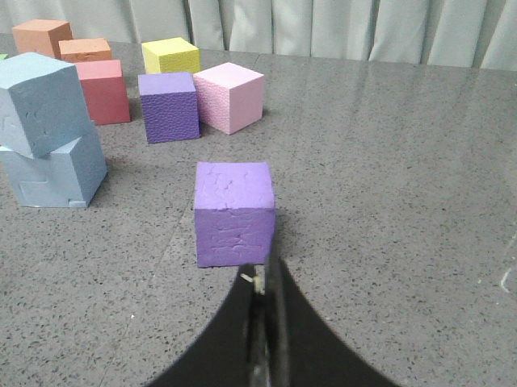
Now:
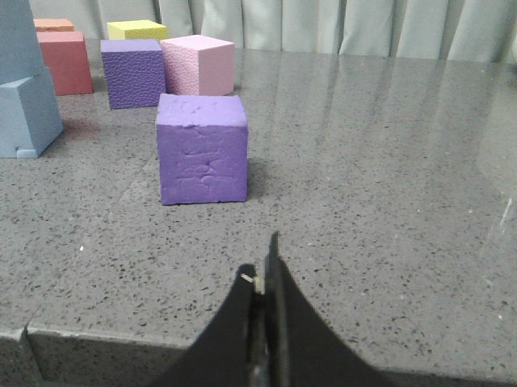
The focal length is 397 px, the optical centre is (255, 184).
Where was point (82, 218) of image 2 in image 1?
[130, 282]
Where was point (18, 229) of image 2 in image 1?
[77, 293]
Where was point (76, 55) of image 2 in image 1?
[115, 88]
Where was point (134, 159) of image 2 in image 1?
[172, 209]
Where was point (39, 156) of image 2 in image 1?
[88, 205]
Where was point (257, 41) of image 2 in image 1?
[286, 46]
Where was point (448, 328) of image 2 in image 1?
out of view
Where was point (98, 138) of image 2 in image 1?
[139, 182]
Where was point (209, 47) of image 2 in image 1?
[240, 83]
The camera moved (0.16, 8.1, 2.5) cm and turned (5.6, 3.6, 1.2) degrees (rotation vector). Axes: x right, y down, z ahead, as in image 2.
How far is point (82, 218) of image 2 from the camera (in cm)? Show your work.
In image 1: (130, 282)
Lens distortion: small
With the camera's turn undone = (130, 282) rotated by (-5.6, -3.6, -1.2) degrees = (100, 330)
Shift in y = 330 - 218 = 112 px
Pixels from centre = 330 - 184 = 146 px
Depth = (focal length × move down - pixels from centre × move ahead) / shift = (397 × 8.1 - 146 × 2.5) / 112 = (3215.7 - 365) / 112 = 2850.7 / 112 = 25.5 cm
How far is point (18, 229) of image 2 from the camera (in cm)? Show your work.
In image 1: (77, 293)
Lens distortion: small
With the camera's turn undone = (77, 293) rotated by (-5.6, -3.6, -1.2) degrees = (42, 345)
Shift in y = 345 - 229 = 116 px
Pixels from centre = 345 - 184 = 161 px
Depth = (focal length × move down - pixels from centre × move ahead) / shift = (397 × 8.1 - 161 × 2.5) / 116 = (3215.7 - 402.5) / 116 = 2813.2 / 116 = 24.3 cm
